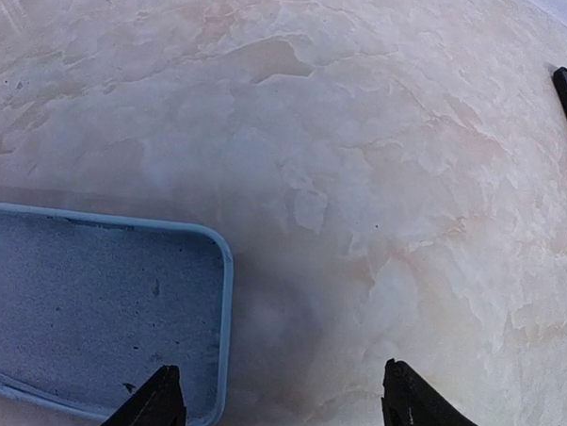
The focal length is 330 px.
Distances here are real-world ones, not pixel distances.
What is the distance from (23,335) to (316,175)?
0.144m

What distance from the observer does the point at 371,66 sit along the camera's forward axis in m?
0.163

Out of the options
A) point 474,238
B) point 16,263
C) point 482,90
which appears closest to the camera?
point 16,263

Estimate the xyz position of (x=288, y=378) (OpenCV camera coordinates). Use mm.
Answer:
(2, 63, 116)

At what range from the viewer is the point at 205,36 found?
0.501 ft

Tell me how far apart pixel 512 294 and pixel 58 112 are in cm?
24.4

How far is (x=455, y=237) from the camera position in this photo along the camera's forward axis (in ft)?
0.470

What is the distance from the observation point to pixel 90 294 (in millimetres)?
112

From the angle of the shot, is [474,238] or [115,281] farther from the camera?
[474,238]

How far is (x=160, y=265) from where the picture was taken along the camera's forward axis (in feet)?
0.392

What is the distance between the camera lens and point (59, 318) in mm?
107

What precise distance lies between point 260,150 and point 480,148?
0.122m

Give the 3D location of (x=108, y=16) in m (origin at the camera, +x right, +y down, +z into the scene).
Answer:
(-0.100, -0.113, 0.149)

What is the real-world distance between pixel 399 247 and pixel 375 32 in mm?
127

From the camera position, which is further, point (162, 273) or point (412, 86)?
point (412, 86)

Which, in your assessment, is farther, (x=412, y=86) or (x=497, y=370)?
(x=412, y=86)

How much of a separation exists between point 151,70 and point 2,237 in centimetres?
10.5

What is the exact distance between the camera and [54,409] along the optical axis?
3.76 inches

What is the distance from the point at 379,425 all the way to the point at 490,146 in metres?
0.157

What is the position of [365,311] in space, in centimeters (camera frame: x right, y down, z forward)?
(3.3, 3.9, 12.7)

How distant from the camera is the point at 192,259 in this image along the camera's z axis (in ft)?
0.401

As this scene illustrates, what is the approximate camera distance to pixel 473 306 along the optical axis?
0.444ft

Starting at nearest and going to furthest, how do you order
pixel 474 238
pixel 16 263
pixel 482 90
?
pixel 16 263 → pixel 474 238 → pixel 482 90
